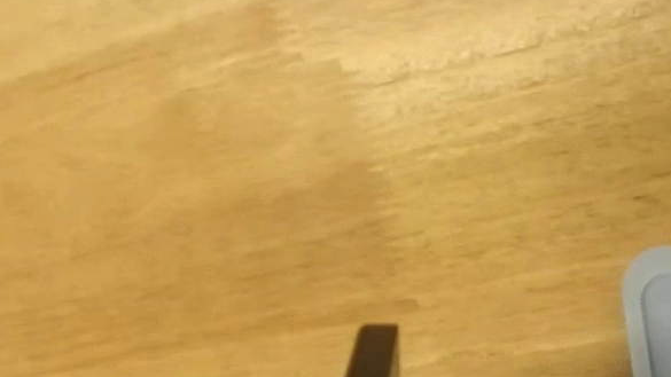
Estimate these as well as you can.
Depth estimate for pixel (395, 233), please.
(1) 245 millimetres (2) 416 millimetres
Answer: (1)
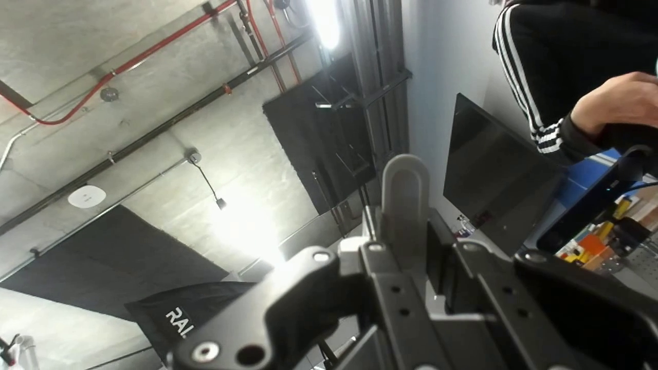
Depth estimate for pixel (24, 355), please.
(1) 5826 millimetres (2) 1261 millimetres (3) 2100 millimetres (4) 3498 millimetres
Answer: (4)
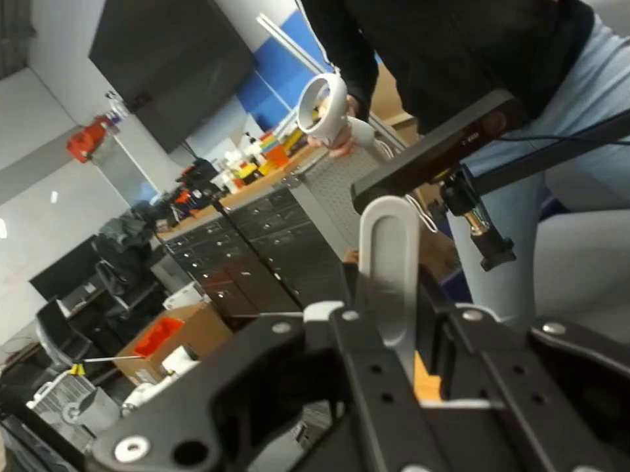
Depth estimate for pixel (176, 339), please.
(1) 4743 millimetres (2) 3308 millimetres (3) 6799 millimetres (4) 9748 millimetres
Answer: (2)
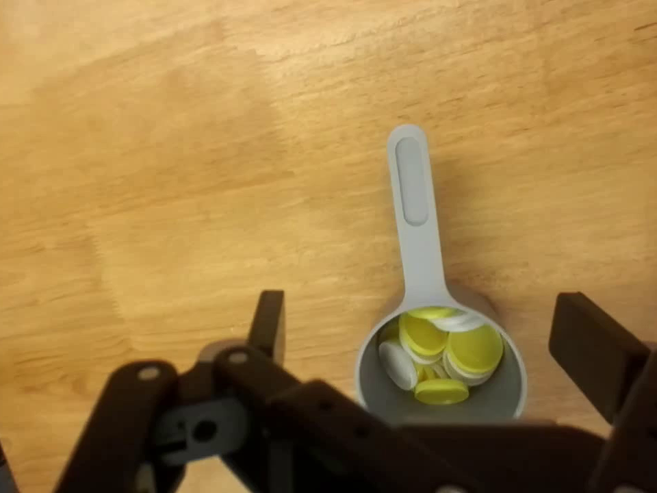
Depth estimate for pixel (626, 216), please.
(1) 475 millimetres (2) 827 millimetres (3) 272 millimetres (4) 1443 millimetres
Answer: (3)
